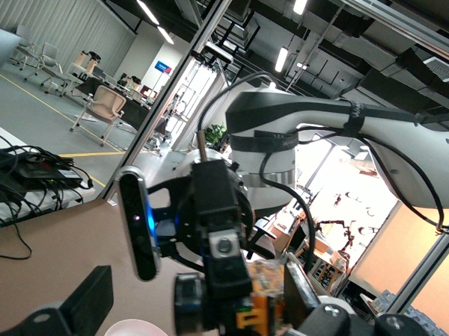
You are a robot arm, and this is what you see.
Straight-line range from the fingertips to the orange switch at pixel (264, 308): 2 inches.
